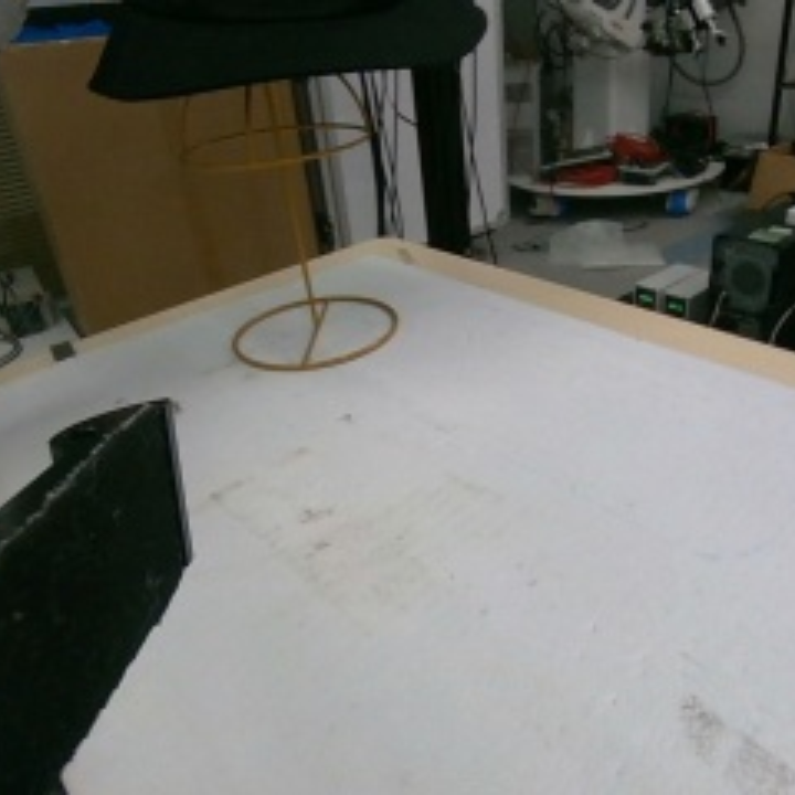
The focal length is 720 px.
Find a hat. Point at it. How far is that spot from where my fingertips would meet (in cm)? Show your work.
Where the fingertips would meet: pixel (499, 438), depth ≈ 11.2 cm
Hat: pixel (187, 44), depth ≈ 47.7 cm
Forward = object depth - fingertip depth = 47.7 - 11.2 = 36.5 cm
Right of the fingertips ≈ -17.9 cm
Down from the fingertips ≈ -24.1 cm
Total distance = √(forward² + right² + down²) = √(36.5² + (-17.9)² + (-24.1)²) = 47.3 cm
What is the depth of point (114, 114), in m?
1.847
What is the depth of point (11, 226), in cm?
257.3
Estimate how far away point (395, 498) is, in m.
0.463
